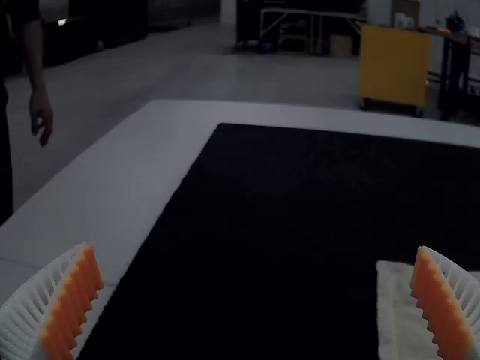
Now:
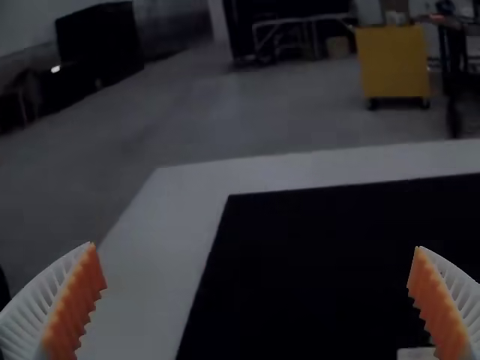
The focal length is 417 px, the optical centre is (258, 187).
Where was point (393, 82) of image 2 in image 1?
[390, 85]
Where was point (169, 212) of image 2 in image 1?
[159, 129]
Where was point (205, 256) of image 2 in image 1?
[189, 163]
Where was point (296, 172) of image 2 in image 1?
[287, 115]
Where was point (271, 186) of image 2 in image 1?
[262, 121]
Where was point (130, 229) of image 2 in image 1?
[117, 137]
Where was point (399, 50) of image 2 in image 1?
[401, 55]
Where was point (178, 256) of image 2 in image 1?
[161, 160]
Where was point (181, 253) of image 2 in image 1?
[165, 158]
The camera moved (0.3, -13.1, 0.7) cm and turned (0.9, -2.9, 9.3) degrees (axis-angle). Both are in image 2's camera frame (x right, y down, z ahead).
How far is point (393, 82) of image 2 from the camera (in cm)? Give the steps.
Match in image 1: (390, 85)
Lens distortion: too large to triangulate
Depth by eye ≈ 350.6 cm
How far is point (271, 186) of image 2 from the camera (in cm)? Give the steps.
Match in image 1: (262, 121)
Lens distortion: small
Corrected for the turn = (262, 121) rotated by (-0.9, 2.9, -9.3) degrees = (273, 126)
Parallax in y = 126 - 186 = -60 px
Pixels from centre = 126 - 187 = -61 px
Depth = (focal length × move down - pixels from centre × move ahead) / parallax = (417 × (-13.1) - (-61) × 0.7) / (-60) = (-5462.7 - (-42.7)) / (-60) = -5420 / (-60) = 90.3 cm
